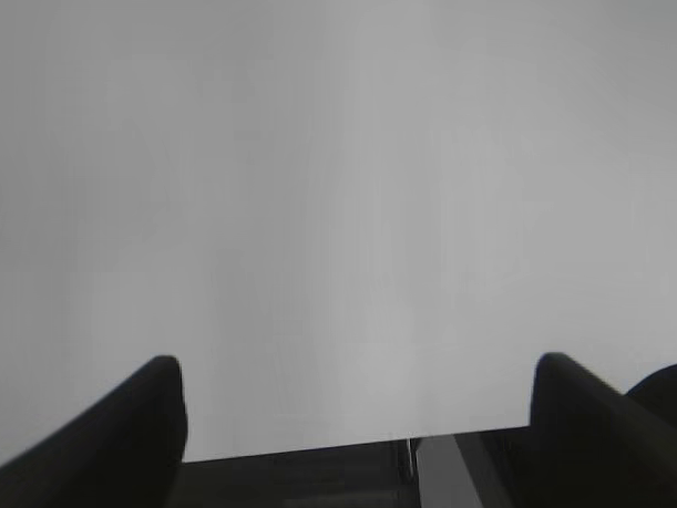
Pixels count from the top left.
From this vantage point, how far off is the spot at x=478, y=34, in m? Round it. 0.27 meters
What's the range from the camera to the spot at x=243, y=254, in m? Round it. 0.29 meters
Depth reading at the spot at x=434, y=91, in m? Round it. 0.28 meters
Between the spot at x=243, y=254 and the spot at x=478, y=34, how far is it, in m? Round it. 0.17 meters
Please compute the straight-line distance between the spot at x=363, y=110 and the spot at x=371, y=8. [m] Round it. 0.05 meters
Can you tell how far the spot at x=363, y=110 is from the camera, in m? Round it. 0.28 meters
Find the depth of the spot at x=500, y=132. [m] Round it. 0.28 meters
0.14 meters: is the spot at x=264, y=215 farther than that from the camera? Return a boolean. True
